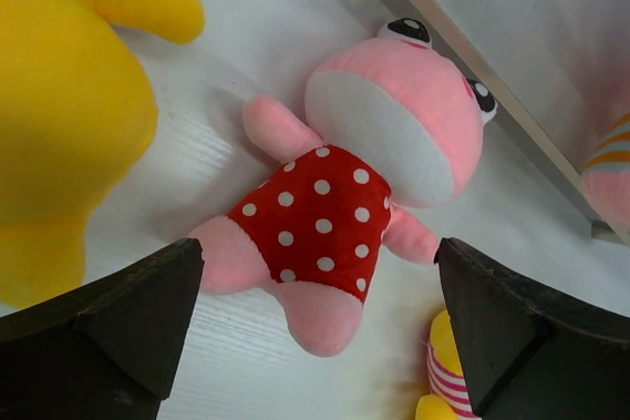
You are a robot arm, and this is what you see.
<question>If you covered the half of the photo that doesn't show the part of the pink-striped shirt located at 447,383, which half would stay visible, left or right?</question>
<answer>right</answer>
<question>Does the pink-striped shirt located at 447,383 come after or before the image centre in a right-to-left scan?</question>
<answer>before</answer>
